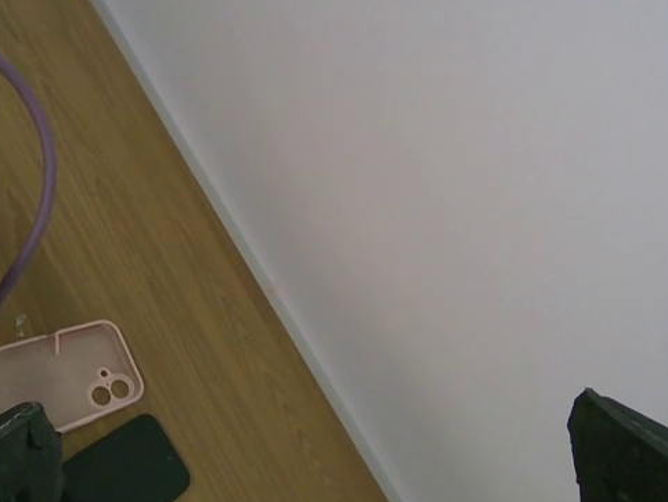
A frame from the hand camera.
Prompt: Compute the depth of the point at 609,490 in camera coordinates.
Response: 8.5 centimetres

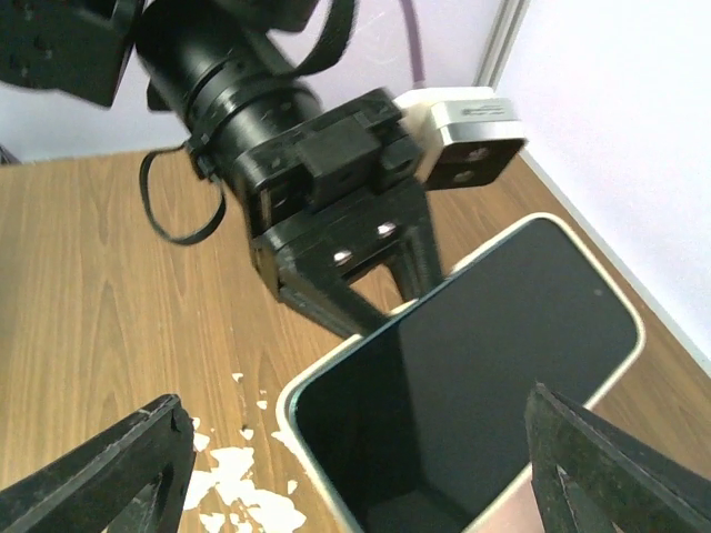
Prompt: Compute the depth of the point at 541,298 in camera coordinates.
Response: 18.2 centimetres

